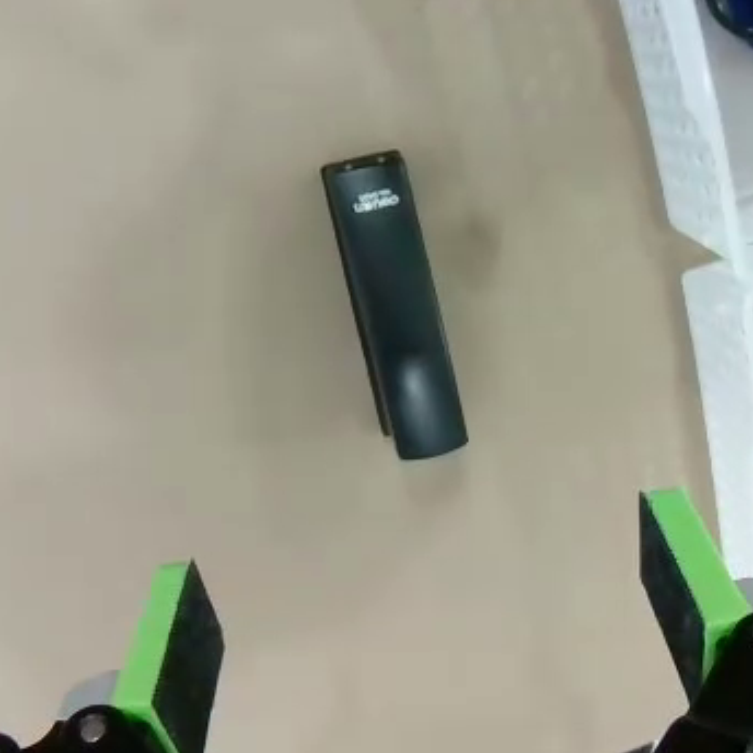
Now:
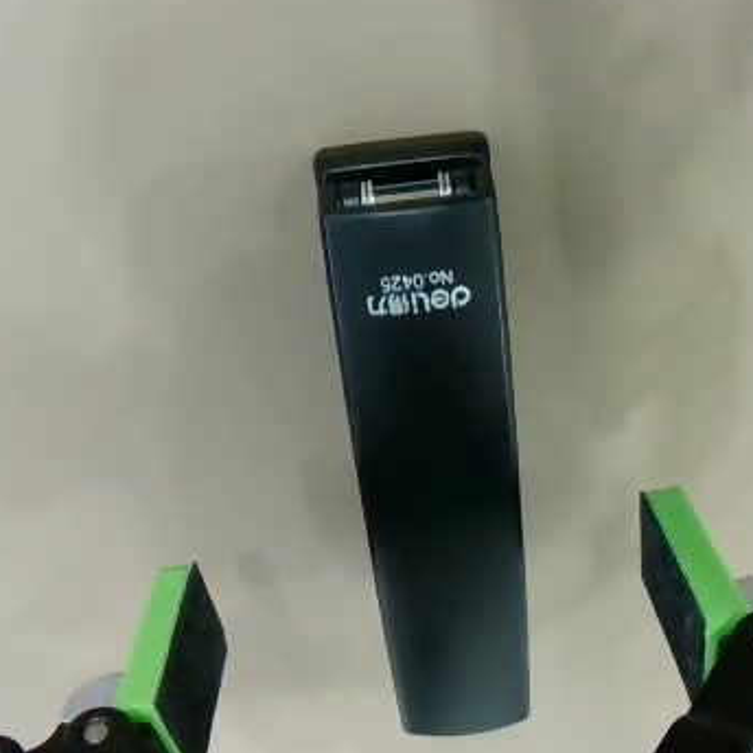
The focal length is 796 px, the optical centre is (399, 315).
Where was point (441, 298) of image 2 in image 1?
[386, 201]
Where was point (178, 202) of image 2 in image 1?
[256, 200]
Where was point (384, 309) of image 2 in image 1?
[361, 209]
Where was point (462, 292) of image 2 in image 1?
[395, 197]
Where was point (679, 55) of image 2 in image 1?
[484, 104]
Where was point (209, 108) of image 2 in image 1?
[269, 152]
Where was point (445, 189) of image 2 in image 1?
[382, 161]
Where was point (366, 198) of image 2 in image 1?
[347, 167]
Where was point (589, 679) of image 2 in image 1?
[528, 515]
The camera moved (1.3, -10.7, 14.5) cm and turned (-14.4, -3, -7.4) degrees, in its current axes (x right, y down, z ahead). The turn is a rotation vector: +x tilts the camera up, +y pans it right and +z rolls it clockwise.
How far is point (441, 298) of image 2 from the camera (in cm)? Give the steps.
Match in image 1: (386, 201)
Lens distortion: small
Corrected for the turn = (386, 201) rotated by (14.4, 3, 7.4) degrees = (458, -13)
Disparity in y = -13 - 298 = -311 px
Pixels from centre = -13 - 315 = -328 px
Depth = (focal length * move down - pixels from centre * move ahead) / disparity = (796 * (-10.7) - (-328) * 14.5) / (-311) = (-8517.2 - (-4756)) / (-311) = -3761.2 / (-311) = 12.1 cm
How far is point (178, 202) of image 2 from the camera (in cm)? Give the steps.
Match in image 1: (256, 200)
Lens distortion: small
Corrected for the turn = (256, 200) rotated by (14.4, 3, 7.4) degrees = (320, -31)
Disparity in y = -31 - 202 = -233 px
Pixels from centre = -31 - 315 = -346 px
Depth = (focal length * move down - pixels from centre * move ahead) / disparity = (796 * (-10.7) - (-346) * 14.5) / (-233) = (-8517.2 - (-5017)) / (-233) = -3500.2 / (-233) = 15.0 cm
